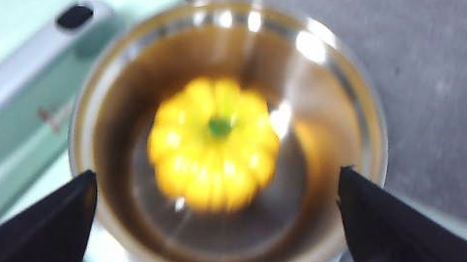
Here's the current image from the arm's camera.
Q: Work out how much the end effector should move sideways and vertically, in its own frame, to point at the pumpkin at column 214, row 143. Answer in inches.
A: The sideways and vertical offset from the gripper's axis to the pumpkin at column 214, row 143 is 0.1 in left and 2.1 in down.
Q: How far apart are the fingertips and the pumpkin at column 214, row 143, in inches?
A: The pumpkin at column 214, row 143 sits 5.0 in from the gripper's fingertips.
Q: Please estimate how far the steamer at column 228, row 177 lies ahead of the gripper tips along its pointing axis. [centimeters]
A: In the gripper's forward direction, the gap from the tips to the steamer at column 228, row 177 measures 10.5 cm.
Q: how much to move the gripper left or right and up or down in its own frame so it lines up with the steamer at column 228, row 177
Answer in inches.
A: The sideways and vertical offset from the gripper's axis to the steamer at column 228, row 177 is 0.2 in right and 2.7 in down.
